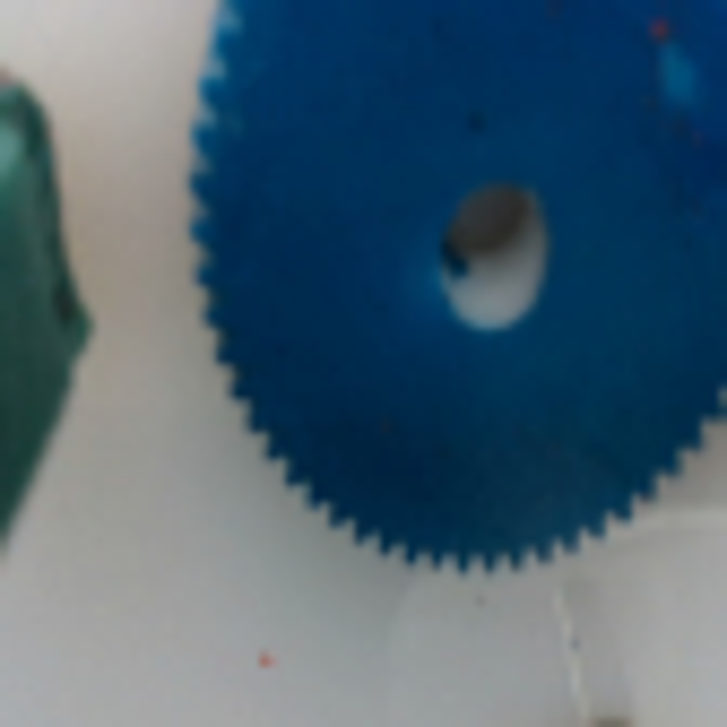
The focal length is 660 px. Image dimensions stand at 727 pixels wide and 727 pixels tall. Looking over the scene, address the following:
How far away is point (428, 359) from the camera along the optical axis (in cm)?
23.5

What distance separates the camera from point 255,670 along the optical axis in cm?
31.1

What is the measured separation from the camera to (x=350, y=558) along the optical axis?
0.931 feet

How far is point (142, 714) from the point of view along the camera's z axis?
1.088 ft

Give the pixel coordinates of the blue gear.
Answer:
(471,289)

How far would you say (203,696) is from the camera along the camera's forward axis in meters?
0.32
